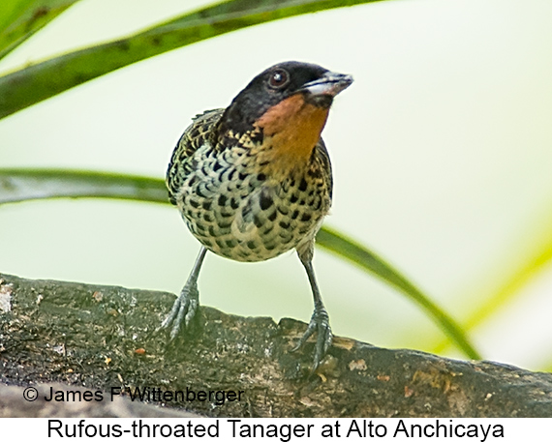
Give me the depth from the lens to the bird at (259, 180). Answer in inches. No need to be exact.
I'd estimate 11 in.

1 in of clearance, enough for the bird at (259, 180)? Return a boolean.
false

